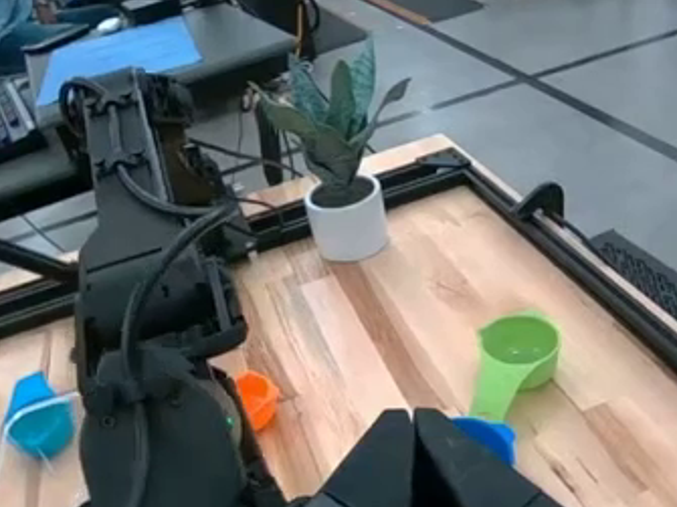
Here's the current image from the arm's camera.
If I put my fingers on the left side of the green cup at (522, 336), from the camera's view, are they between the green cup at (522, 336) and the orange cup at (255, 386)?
Yes.
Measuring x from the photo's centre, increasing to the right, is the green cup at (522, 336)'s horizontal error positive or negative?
Positive.
